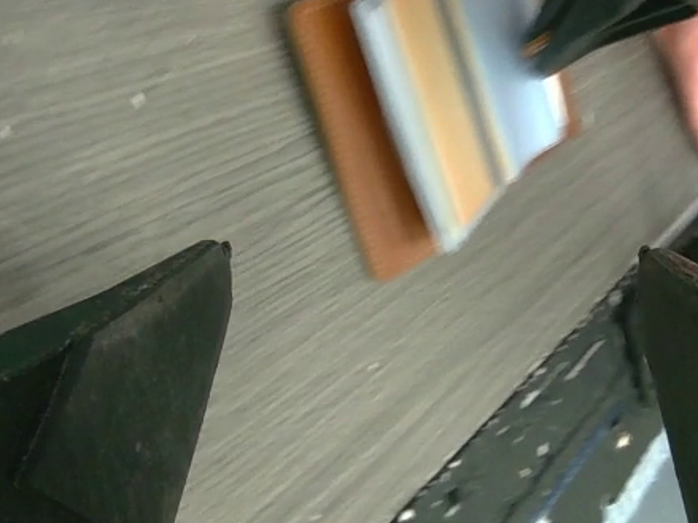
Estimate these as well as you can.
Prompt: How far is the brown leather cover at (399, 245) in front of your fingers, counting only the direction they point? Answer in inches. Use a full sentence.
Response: The fingertips would draw even with the brown leather cover at (399, 245) after a forward move of 2.5 in.

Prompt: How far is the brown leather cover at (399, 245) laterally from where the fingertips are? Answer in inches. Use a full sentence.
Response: Centering the tool tip on the brown leather cover at (399, 245) calls for a sideways translation of 0.5 in left.

